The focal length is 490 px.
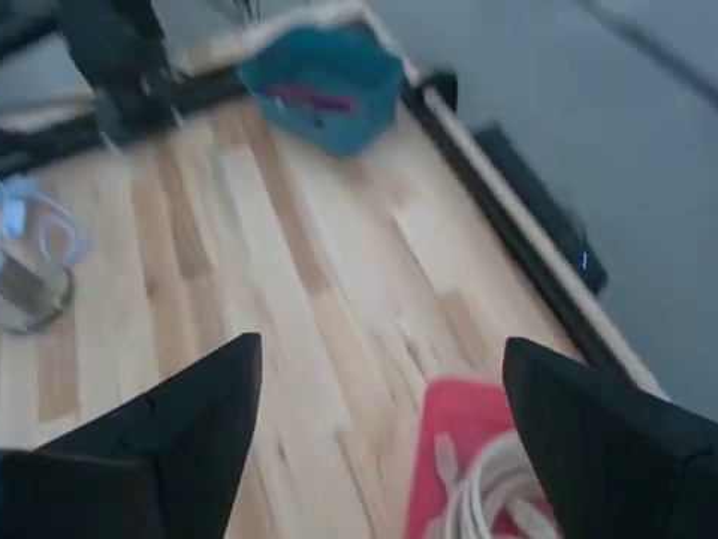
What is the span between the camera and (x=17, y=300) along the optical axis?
53.7cm

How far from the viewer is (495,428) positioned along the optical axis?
0.44 metres

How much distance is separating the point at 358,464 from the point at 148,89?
0.59 m

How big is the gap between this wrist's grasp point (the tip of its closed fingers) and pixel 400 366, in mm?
388

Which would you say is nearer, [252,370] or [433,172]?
[252,370]

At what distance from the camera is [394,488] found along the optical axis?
42.8 cm

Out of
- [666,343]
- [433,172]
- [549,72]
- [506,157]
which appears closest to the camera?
[433,172]

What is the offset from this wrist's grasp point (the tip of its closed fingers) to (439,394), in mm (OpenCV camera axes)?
(63, 89, 312)

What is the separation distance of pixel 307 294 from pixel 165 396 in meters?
0.47

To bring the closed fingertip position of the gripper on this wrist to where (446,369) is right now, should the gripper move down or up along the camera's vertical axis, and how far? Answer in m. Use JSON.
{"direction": "down", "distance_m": 0.079}

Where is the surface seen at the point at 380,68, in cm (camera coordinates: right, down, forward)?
(2.8, -27.0, 65.2)

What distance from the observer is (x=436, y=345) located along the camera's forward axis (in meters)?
0.50

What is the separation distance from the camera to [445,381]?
0.41 metres

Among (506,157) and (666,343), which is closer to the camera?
(506,157)

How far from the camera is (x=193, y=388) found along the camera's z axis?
2.98 inches

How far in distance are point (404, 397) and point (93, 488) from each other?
17.43 inches

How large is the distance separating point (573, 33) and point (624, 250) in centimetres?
116.2

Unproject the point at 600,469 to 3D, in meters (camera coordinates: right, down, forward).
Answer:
(0.037, 0.031, 0.075)

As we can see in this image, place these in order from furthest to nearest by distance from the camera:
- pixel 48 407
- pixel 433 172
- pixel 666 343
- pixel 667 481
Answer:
pixel 666 343 → pixel 433 172 → pixel 48 407 → pixel 667 481

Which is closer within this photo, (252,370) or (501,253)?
(252,370)

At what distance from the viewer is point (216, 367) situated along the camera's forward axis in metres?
0.09

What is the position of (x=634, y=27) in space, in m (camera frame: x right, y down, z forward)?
(1.196, -1.050, 2.141)

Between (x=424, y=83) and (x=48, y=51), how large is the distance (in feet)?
2.29

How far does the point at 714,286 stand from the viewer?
1.45 metres

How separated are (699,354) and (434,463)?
1256 millimetres

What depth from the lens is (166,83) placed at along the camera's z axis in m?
0.72

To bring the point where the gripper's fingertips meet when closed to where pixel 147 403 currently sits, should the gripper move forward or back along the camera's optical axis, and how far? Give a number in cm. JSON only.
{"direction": "back", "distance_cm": 3.9}
